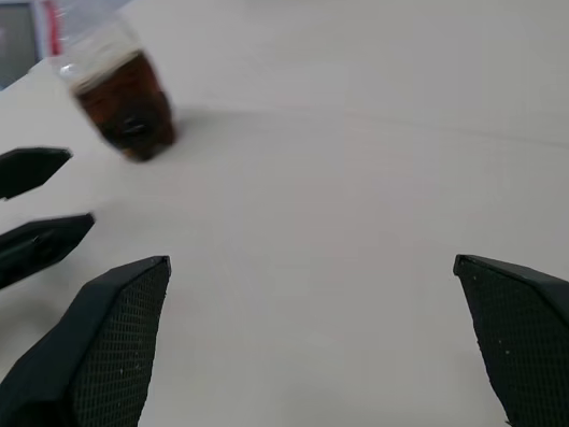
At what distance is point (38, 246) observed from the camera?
0.247 metres

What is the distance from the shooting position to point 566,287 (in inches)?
2.93

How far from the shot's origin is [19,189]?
0.290 m

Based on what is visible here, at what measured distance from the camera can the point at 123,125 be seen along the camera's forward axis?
1.180ft

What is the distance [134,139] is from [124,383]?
32.9cm

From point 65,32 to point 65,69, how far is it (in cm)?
2.7

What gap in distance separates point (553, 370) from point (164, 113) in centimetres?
35.9

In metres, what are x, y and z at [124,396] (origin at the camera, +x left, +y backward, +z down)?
(0.028, -0.070, 0.032)

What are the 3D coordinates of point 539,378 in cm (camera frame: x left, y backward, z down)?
(-4.3, -7.2, 2.8)

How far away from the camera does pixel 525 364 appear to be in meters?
0.075

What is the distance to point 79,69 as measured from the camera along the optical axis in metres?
0.330

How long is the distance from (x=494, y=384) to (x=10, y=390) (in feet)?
0.285

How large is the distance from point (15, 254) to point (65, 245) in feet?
0.090

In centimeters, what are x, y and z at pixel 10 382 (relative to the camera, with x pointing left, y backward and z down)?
(3.8, -5.6, 2.4)

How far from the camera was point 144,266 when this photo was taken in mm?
89

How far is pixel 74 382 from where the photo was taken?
0.056 m

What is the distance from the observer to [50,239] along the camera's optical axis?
0.818ft
